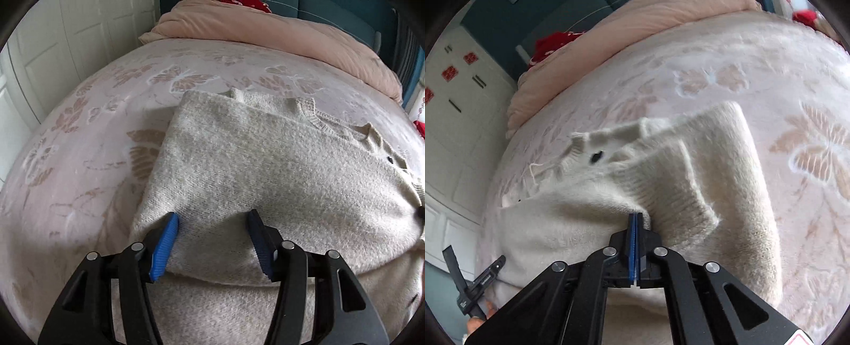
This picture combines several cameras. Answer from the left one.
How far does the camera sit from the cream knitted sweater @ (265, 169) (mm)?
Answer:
121 millimetres
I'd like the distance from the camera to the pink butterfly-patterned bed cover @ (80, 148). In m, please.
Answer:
0.156 metres
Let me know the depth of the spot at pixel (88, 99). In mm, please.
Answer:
224 millimetres
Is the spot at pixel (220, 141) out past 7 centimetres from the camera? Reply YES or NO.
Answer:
YES
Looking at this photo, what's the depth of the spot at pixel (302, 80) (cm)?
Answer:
29.0 centimetres
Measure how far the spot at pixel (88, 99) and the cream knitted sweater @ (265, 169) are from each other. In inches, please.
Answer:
12.8 inches
